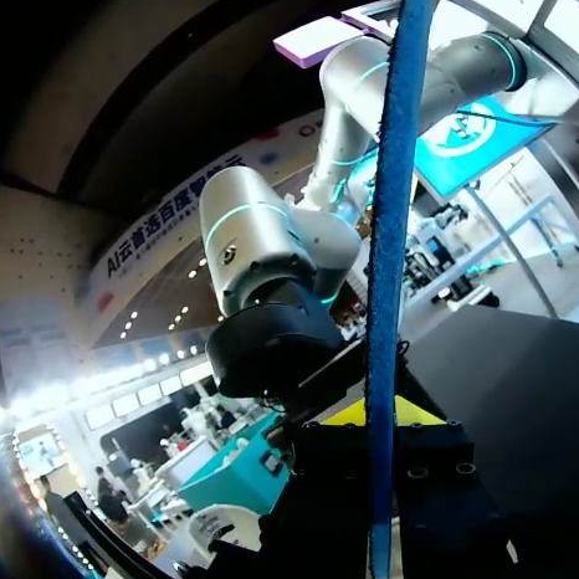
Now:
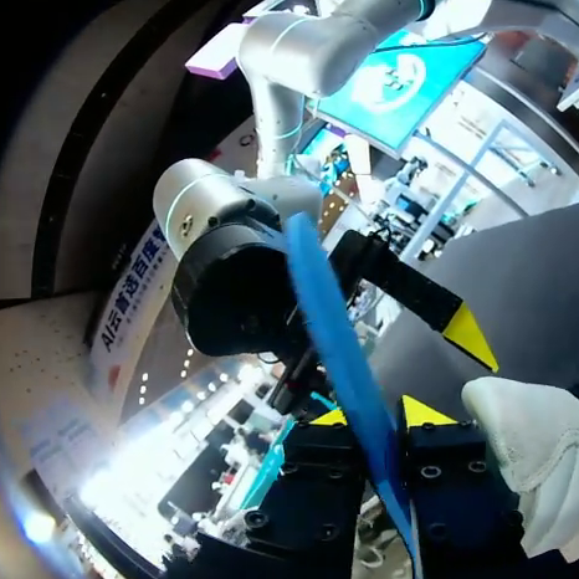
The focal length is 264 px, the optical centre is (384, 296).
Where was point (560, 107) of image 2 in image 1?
out of view
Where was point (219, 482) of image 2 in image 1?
[168, 440]
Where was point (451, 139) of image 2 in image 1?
[497, 199]
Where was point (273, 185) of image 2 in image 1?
[318, 227]
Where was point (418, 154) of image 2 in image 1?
[462, 203]
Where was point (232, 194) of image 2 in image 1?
[279, 240]
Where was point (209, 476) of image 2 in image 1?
[160, 430]
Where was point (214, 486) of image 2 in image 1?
[162, 442]
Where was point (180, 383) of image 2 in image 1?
[165, 334]
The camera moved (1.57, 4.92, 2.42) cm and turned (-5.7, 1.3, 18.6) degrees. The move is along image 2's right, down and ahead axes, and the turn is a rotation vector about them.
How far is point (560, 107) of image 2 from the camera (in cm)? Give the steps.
In image 1: out of view, so can't triangulate
Depth by eye ≈ 61.5 cm
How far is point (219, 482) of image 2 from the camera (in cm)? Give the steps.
In image 1: (168, 440)
Lens distortion: too large to triangulate
Depth by eye ≈ 347.2 cm
